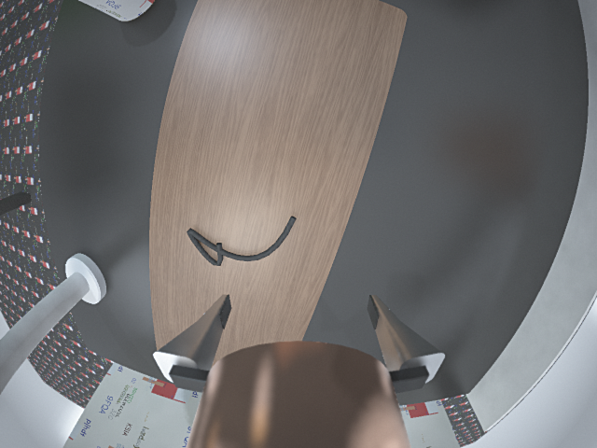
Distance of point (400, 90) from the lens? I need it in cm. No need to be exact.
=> 23cm
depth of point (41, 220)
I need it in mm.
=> 1213mm
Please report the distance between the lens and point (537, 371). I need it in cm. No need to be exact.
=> 27cm
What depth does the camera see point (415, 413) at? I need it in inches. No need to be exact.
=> 20in
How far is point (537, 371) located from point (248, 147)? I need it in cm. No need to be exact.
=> 65cm
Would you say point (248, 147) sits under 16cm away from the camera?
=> No
